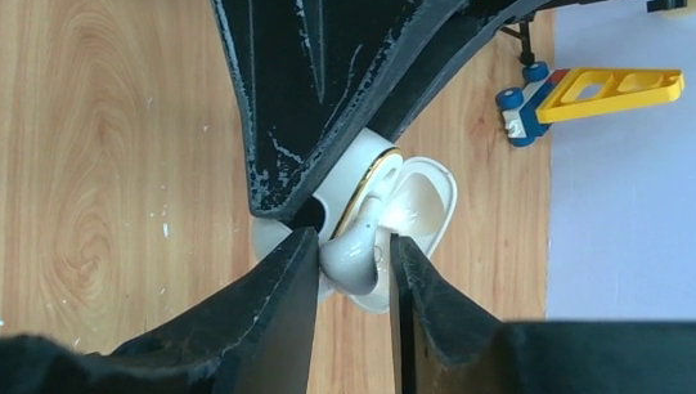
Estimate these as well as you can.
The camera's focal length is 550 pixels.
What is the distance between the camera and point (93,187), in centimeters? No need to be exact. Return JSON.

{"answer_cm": 32}

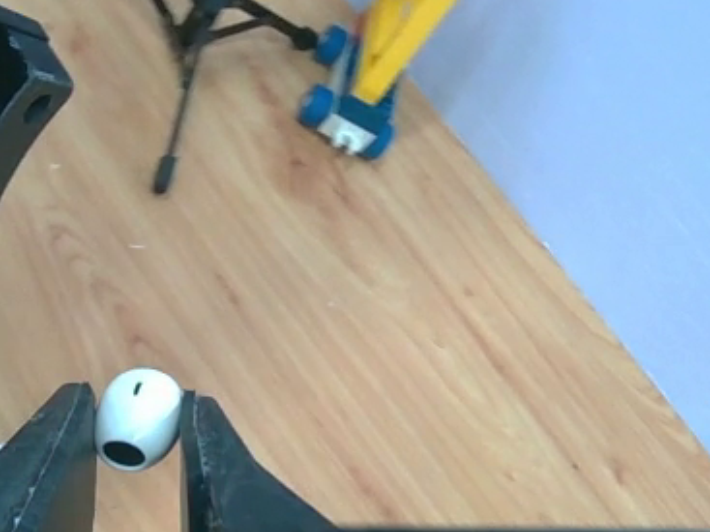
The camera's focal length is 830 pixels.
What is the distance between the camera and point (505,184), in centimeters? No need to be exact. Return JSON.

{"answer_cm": 65}

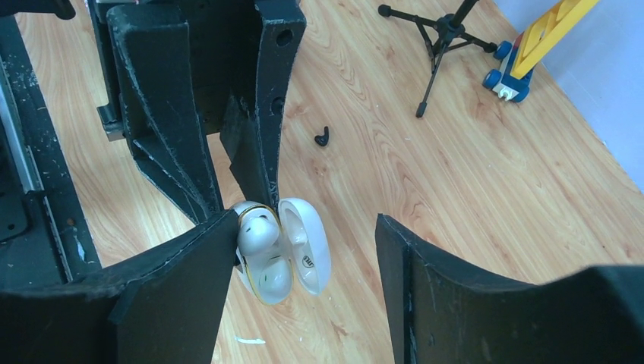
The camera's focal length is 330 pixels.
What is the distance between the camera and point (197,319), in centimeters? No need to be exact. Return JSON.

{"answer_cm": 10}

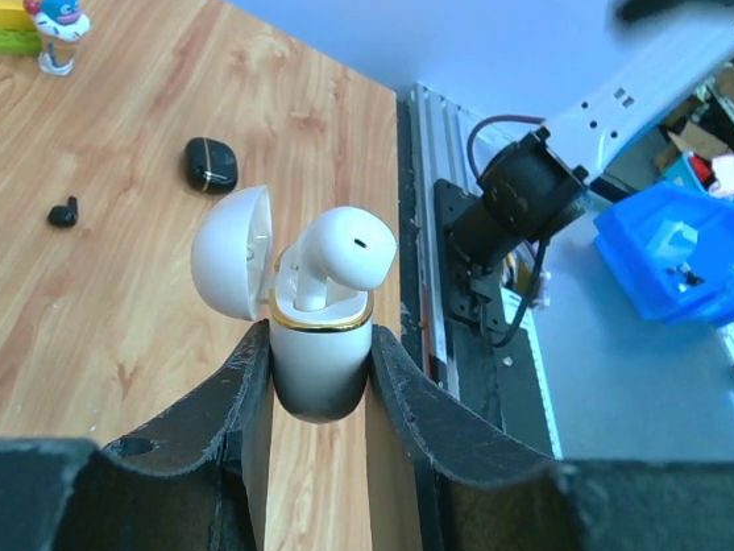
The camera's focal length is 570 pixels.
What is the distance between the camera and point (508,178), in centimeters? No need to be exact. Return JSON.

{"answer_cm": 52}

